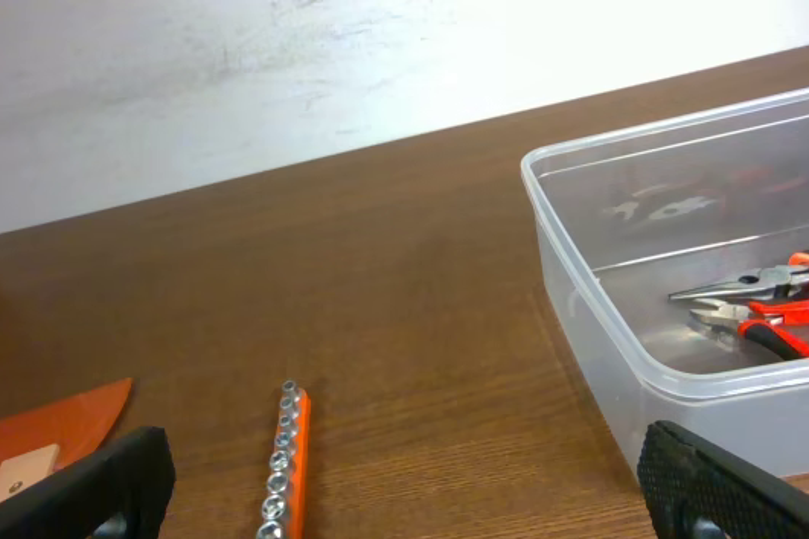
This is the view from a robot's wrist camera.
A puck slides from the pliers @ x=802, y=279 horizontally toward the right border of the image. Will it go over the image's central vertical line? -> no
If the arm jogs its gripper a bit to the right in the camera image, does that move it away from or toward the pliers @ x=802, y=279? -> toward
